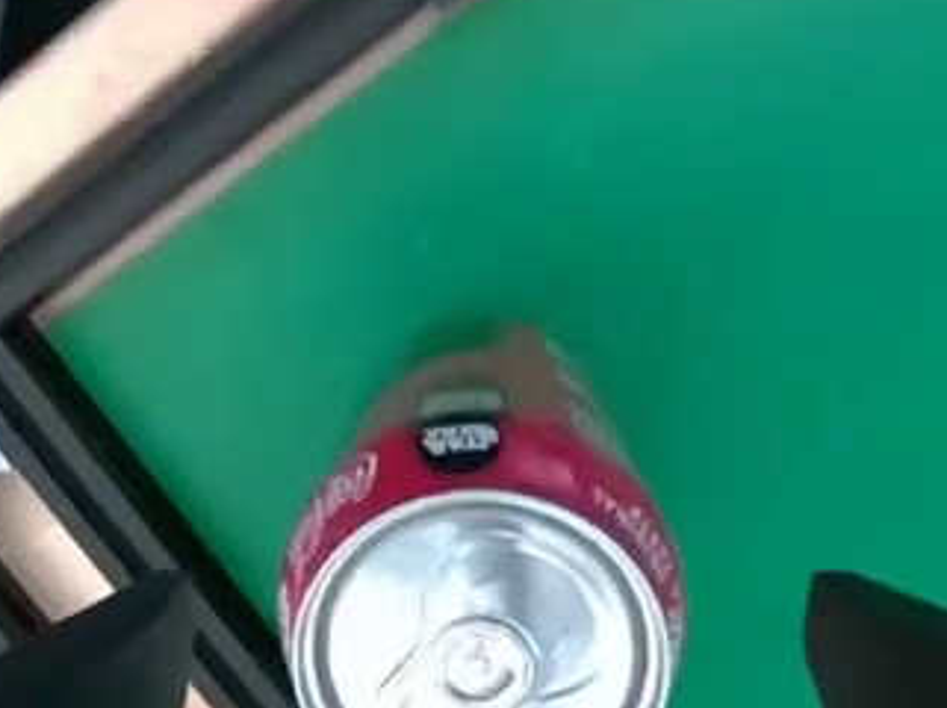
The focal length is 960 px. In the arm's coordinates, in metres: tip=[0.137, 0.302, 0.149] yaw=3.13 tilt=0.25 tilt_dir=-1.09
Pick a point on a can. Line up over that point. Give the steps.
Can: at (479, 573)
Spot straight below the gripper: (504, 585)
Gap right in the picture ≈ -0.004 m
Gap up in the picture ≈ 0.001 m
Picture right, in the arm's axes = (cos(yaw), sin(yaw)) = (cos(3.13), sin(3.13)) = (-1.000, 0.012)
Picture up, in the arm's axes = (-sin(yaw), cos(yaw)) = (-0.012, -1.000)
Move = gap right * picture right + gap up * picture up = -0.004 * (-1.000, 0.012) + 0.001 * (-0.012, -1.000) = (0.004, -0.001) m
Target = tip + move = (0.137, 0.302) + (0.004, -0.001) = (0.141, 0.301) m
Distance to move = sqrt(0.004^2 + (-0.001)^2) = 0.004 m
Lined up before moving (within 0.02 m)? 0.004 < 0.02, so yes
